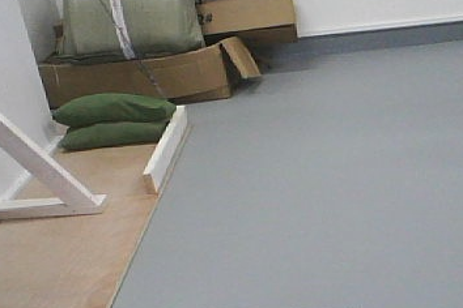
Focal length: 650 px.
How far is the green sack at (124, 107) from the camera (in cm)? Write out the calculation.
True size ≈ 47.3 cm
Opposite edges: (52, 113), (171, 104)
Apparent size = sqrt((171 - 52)^2 + (113 - 104)^2) = 119 px
Distance from the camera = focal length * true size / apparent size = 650 * 47.3 / 119 = 258.4 cm
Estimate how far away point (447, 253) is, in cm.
172.5
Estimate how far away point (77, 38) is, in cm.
286.5
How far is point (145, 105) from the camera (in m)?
2.550
